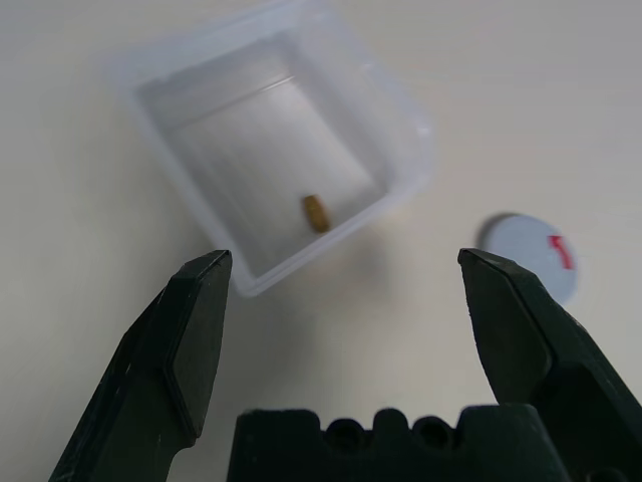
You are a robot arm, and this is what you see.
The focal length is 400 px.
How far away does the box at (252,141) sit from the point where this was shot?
215 mm
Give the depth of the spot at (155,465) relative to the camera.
79 mm
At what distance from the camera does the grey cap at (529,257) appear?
220 mm
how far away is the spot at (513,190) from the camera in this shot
236 mm
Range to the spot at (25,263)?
183 mm
